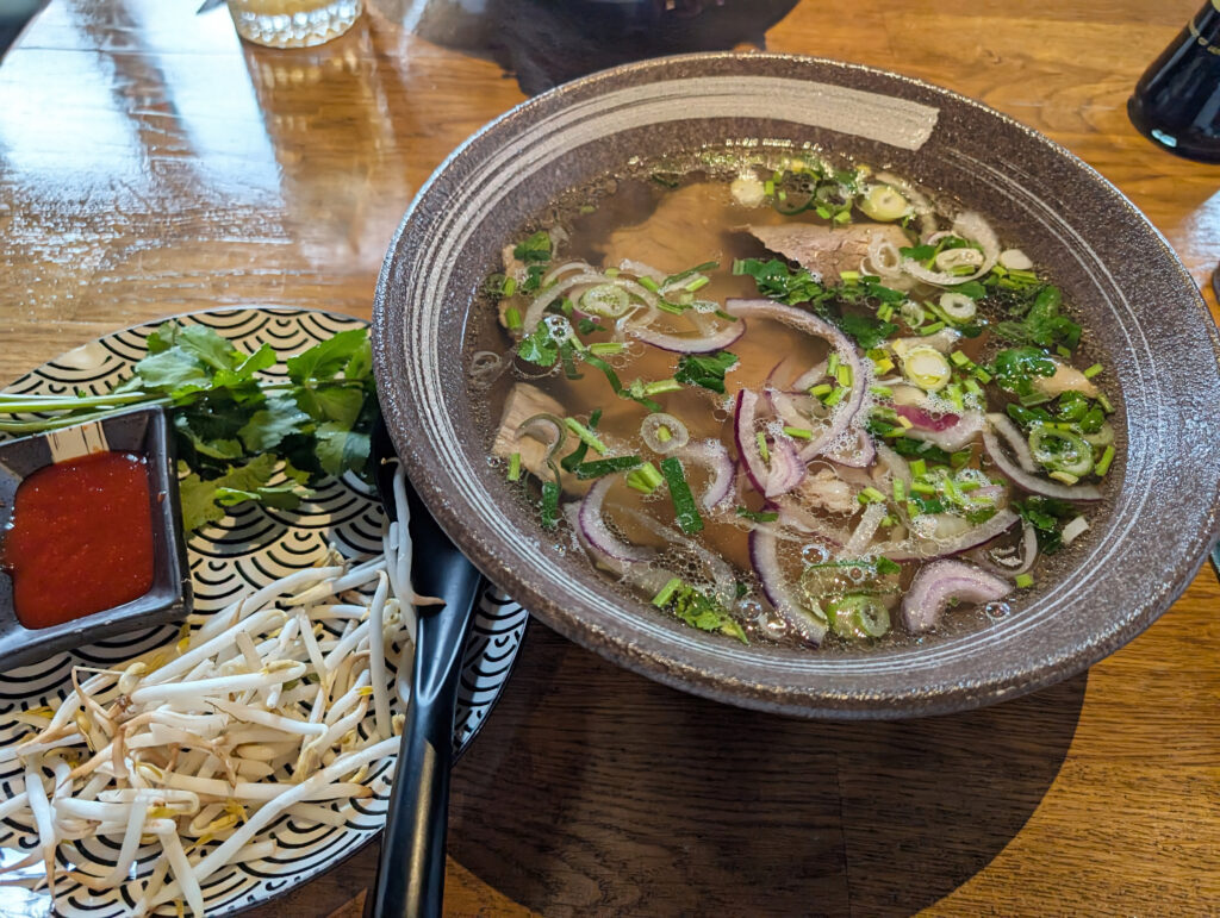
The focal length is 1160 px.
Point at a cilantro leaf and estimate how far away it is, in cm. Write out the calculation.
Position in the image: (782, 281)
Endpoints: (733, 263), (828, 298)
Apparent size = sqrt((828 - 733)^2 + (298 - 263)^2) = 101 px
Physical size: about 3.1 cm
Distance = focal length * physical size / apparent size = 1160 * 3.1 / 101 = 35.6 cm
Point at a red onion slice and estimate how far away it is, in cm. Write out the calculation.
Position in the image: (840, 349)
Endpoints: (771, 300), (851, 422)
Apparent size = sqrt((851 - 771)^2 + (422 - 300)^2) = 146 px
Physical size: about 4.2 cm
Distance = focal length * physical size / apparent size = 1160 * 4.2 / 146 = 33.4 cm
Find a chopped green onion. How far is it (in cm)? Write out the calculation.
Position in the image: (680, 497)
Endpoints: (668, 457), (693, 531)
Apparent size = sqrt((693 - 668)^2 + (531 - 457)^2) = 78 px
Physical size: about 2.1 cm
Distance = focal length * physical size / apparent size = 1160 * 2.1 / 78 = 31.2 cm
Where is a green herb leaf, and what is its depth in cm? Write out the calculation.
Position in the image: (327, 356)
Endpoints: (288, 376), (367, 335)
Apparent size = sqrt((367 - 288)^2 + (376 - 335)^2) = 89 px
Physical size: about 2.5 cm
Distance = focal length * physical size / apparent size = 1160 * 2.5 / 89 = 32.6 cm
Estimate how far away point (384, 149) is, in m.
0.443
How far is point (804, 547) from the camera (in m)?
0.297
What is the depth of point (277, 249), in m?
0.402
